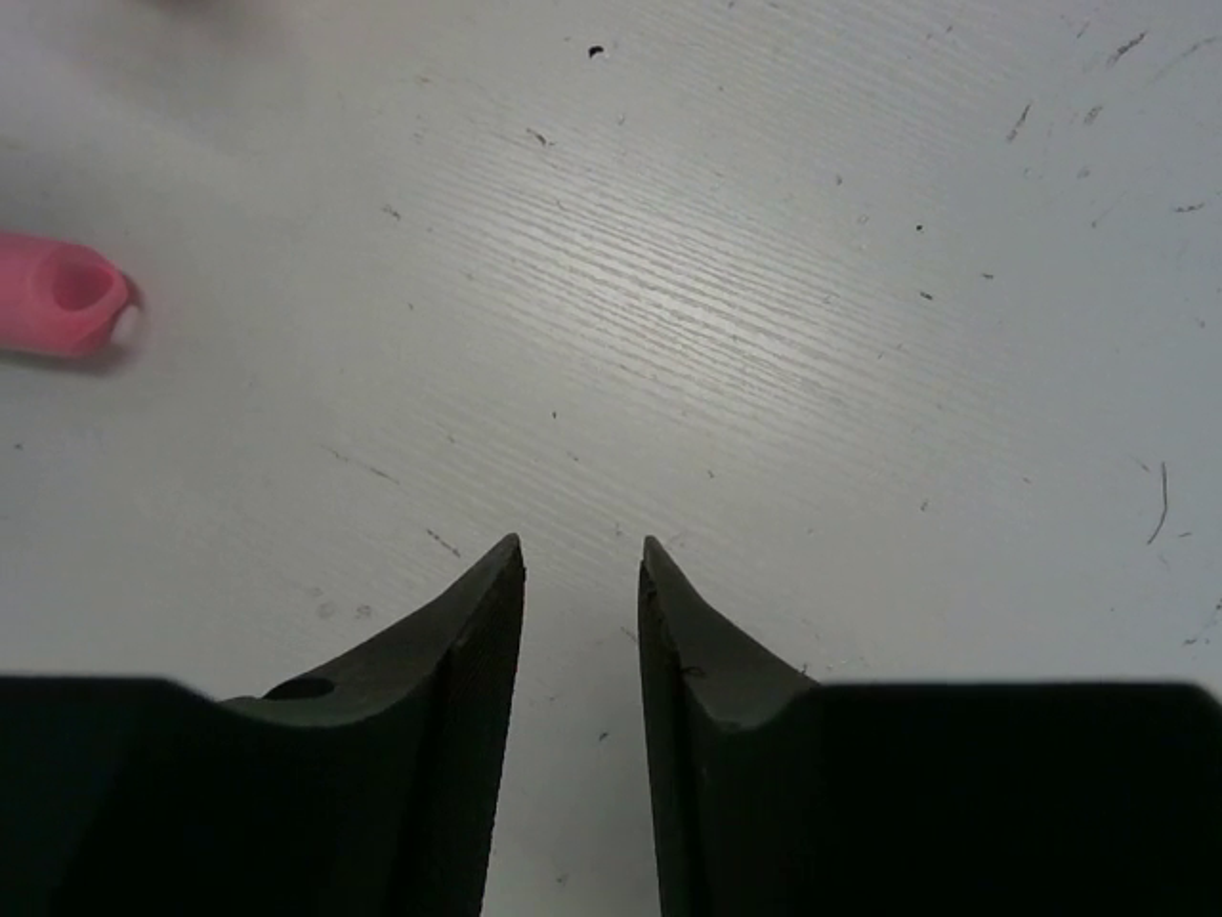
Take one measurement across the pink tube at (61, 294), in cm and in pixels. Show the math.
Real size ≈ 4.0 cm
Opposite edges: (53, 353), (68, 244)
Size in the image = √((68 − 53)² + (353 − 244)²) = 110 px
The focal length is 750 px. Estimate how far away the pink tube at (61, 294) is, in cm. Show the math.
Depth = focal length × real size / size in the image = 750 × 4.0 / 110 = 27.3 cm
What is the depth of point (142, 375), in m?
0.290
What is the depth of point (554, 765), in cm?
27.4
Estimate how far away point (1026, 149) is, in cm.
26.0
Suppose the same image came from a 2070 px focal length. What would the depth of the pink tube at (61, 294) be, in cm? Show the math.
Depth = focal length × real size / size in the image = 2070 × 4.0 / 110 = 75.3 cm
